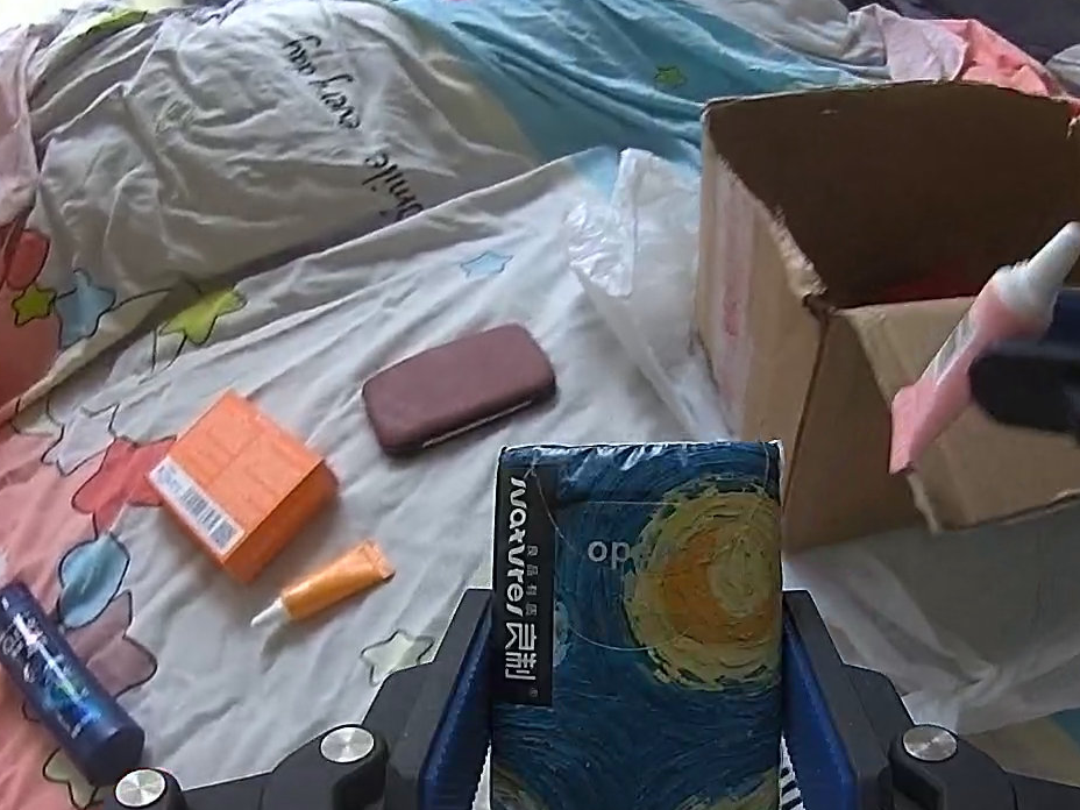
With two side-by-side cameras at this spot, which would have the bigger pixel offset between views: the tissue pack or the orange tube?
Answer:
the tissue pack
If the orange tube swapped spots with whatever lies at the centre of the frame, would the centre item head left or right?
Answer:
left
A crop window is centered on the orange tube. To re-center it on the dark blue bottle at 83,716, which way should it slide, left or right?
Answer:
left
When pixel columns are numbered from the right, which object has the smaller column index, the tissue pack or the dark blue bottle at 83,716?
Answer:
the tissue pack
